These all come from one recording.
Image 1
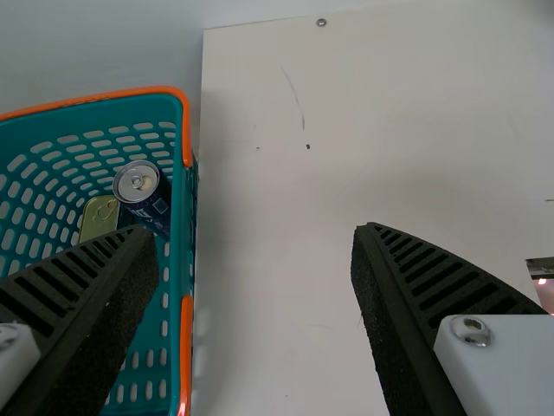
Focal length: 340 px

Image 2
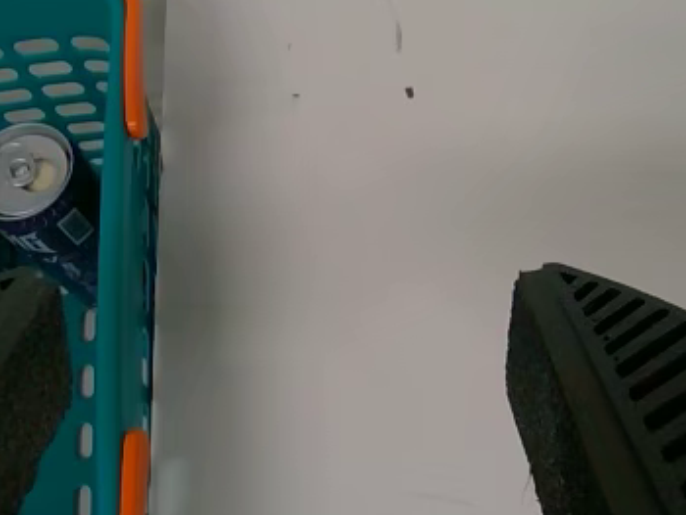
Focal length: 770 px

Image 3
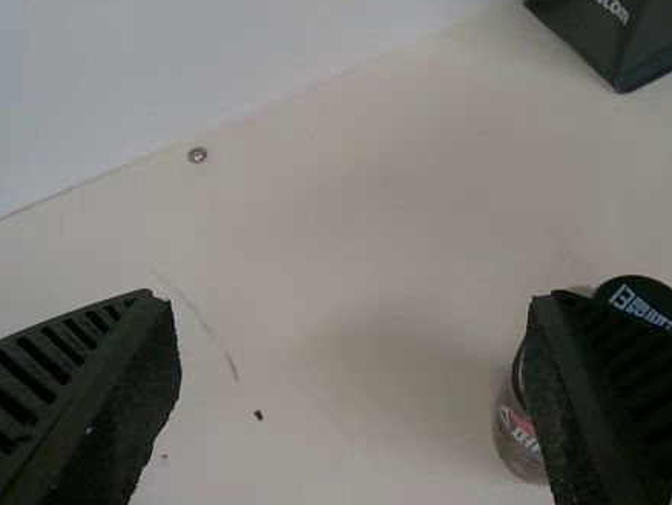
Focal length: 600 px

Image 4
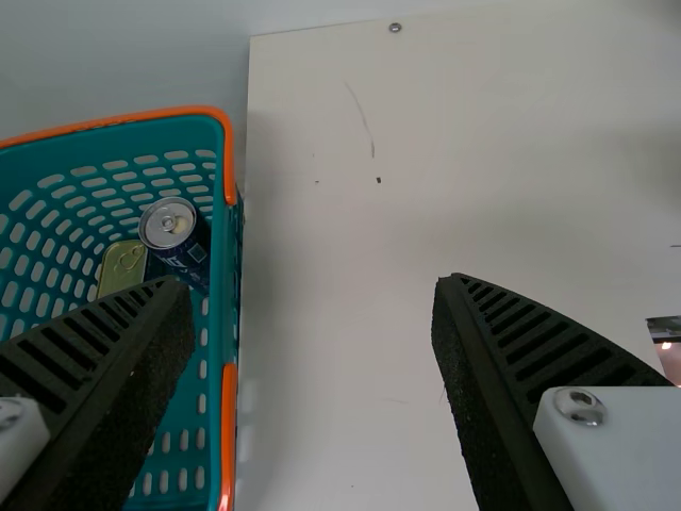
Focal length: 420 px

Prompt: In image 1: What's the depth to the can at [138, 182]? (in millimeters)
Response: 376 mm

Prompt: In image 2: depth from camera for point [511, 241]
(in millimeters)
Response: 350 mm

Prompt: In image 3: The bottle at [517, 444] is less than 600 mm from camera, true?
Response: yes

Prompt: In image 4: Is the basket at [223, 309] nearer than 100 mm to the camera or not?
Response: no

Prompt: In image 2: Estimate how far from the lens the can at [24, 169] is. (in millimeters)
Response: 374 mm

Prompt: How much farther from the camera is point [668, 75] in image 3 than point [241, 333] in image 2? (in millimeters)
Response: 122 mm

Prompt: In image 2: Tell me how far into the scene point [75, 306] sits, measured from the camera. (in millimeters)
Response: 517 mm

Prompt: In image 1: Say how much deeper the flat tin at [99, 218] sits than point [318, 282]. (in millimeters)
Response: 162 mm

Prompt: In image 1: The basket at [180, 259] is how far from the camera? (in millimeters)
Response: 281 mm

